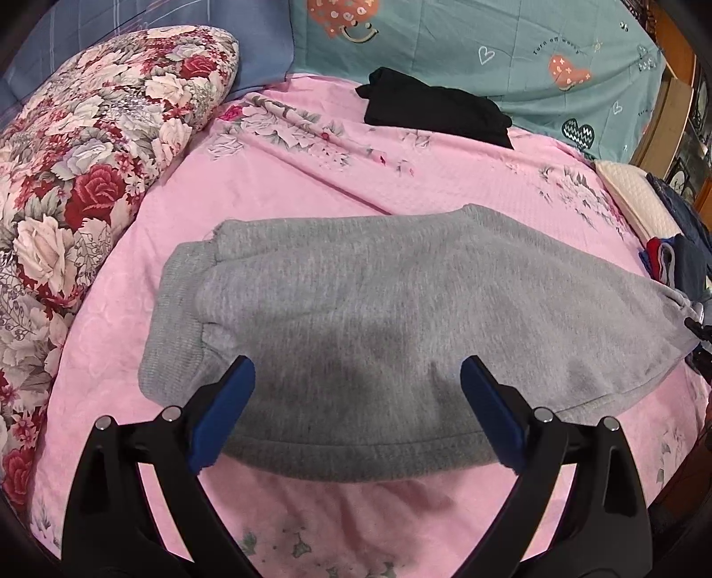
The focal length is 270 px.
Of the two, the pink floral bed sheet at pixel <311, 187> and the grey sweatpants at pixel <356, 320>, which is closest to the camera?
the grey sweatpants

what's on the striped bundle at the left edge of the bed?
it's floral, not striped

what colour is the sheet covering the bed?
the sheet is pink.

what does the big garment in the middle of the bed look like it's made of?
it looks like a soft, knitted sweatshirt-type fabric.

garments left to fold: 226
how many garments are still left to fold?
there are 226 garments left to fold.

